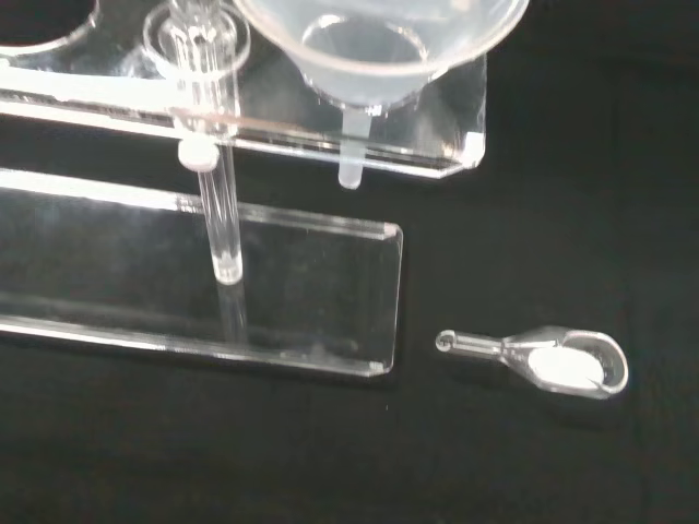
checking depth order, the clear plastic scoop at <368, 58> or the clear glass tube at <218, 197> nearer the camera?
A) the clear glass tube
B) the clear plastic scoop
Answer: B)
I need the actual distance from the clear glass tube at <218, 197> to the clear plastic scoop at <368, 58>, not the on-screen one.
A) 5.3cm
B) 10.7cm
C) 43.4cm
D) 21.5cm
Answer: B)
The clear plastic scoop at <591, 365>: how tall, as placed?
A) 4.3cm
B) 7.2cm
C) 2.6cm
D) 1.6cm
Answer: D)
